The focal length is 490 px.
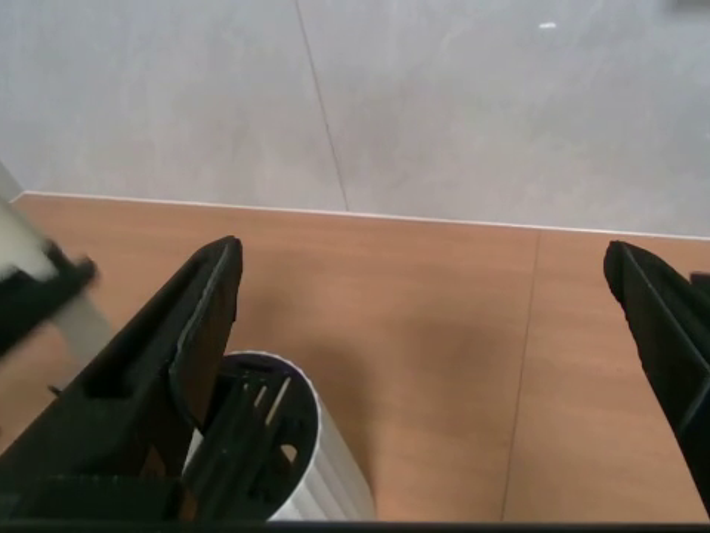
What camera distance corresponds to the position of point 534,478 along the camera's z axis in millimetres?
469

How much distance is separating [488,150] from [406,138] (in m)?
0.119

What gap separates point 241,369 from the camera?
1.246ft

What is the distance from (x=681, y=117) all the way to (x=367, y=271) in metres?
0.463

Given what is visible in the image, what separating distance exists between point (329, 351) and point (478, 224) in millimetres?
313

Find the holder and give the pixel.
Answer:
(302, 473)

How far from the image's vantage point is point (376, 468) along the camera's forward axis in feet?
1.687

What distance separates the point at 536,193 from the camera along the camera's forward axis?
68.6 centimetres

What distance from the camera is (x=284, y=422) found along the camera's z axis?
345mm

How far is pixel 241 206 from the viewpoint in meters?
0.907

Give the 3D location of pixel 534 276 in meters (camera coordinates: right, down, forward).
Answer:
(0.256, 0.014, 0.670)

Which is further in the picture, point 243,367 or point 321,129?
point 321,129

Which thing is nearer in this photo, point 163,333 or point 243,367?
point 163,333

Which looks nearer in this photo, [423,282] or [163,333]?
[163,333]

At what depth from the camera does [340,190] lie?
31.81 inches

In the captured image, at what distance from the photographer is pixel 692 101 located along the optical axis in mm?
535

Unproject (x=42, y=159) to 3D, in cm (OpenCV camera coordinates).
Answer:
(-62.5, -21.5, 100.8)

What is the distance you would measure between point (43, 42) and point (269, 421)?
774mm
